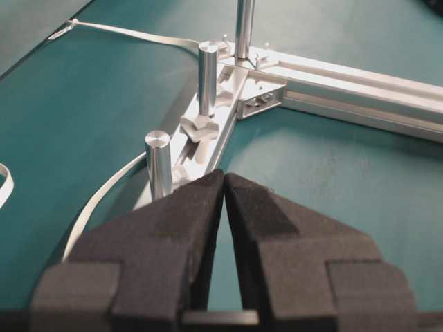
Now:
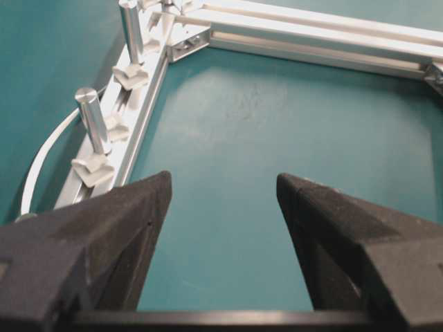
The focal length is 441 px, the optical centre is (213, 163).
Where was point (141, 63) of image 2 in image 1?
[211, 116]
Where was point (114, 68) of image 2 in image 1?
[182, 117]
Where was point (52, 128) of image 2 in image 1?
[105, 178]
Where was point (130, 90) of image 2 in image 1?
[197, 143]
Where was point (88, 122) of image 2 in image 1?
[154, 169]
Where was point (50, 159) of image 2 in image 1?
[99, 211]
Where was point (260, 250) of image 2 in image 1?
out of view
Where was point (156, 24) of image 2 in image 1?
[228, 78]
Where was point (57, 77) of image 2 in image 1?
[116, 125]
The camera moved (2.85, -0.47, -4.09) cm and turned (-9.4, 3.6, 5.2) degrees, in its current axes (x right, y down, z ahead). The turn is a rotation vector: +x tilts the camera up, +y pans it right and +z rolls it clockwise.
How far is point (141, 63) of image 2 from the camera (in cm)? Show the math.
In image 1: (211, 116)
Lens distortion: small
Corrected for the turn = (211, 116) rotated by (9.4, -3.6, -5.2) degrees = (175, 42)
Parallax in x = 175 − 141 = 34 px
Pixels from centre = 175 − 213 = -38 px
Depth = (focal length × move right − pixels from centre × move ahead) ÷ parallax = (441 × 2.85 − (-38) × (-4.09)) ÷ 34 = (1256.85 − 155.42) ÷ 34 = 1101.43 ÷ 34 = 32.4 cm
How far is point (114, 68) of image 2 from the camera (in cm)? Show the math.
In image 1: (182, 117)
Lens distortion: small
Corrected for the turn = (182, 117) rotated by (9.4, -3.6, -5.2) degrees = (145, 46)
Parallax in x = 145 − 114 = 31 px
Pixels from centre = 145 − 213 = -68 px
Depth = (focal length × move right − pixels from centre × move ahead) ÷ parallax = (441 × 2.85 − (-68) × (-4.09)) ÷ 31 = (1256.85 − 278.12) ÷ 31 = 978.73 ÷ 31 = 31.6 cm
